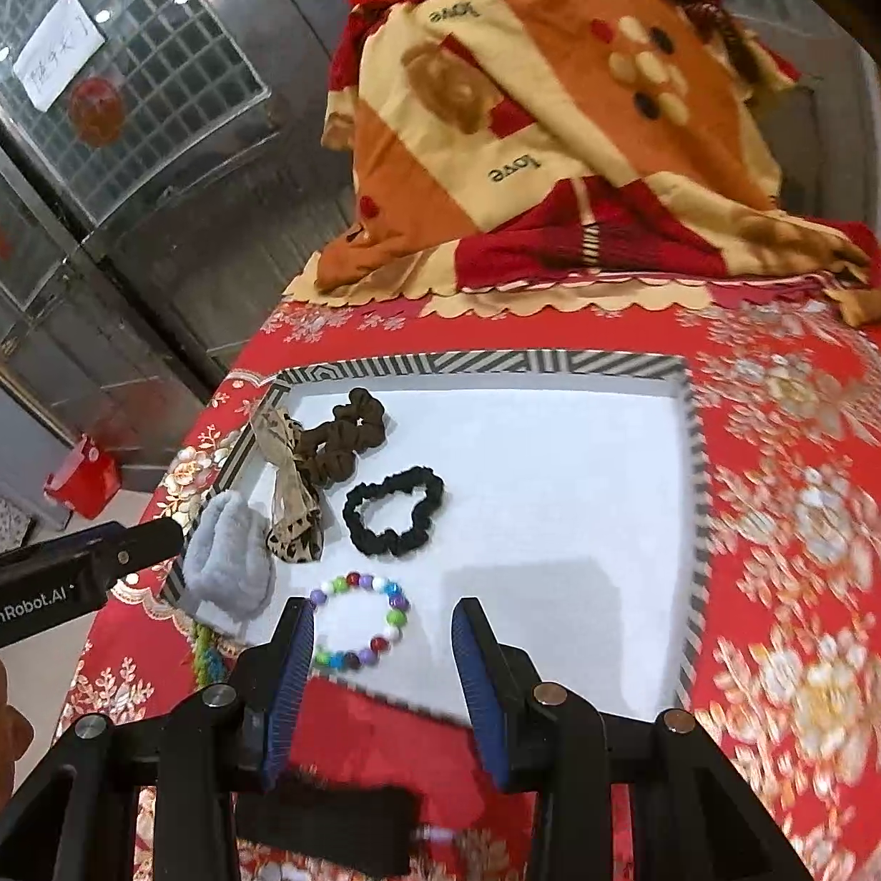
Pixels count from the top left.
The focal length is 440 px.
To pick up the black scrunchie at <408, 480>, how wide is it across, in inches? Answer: I'd put it at 2.4 inches.
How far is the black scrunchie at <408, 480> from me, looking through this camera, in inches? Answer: It's about 11.3 inches away.
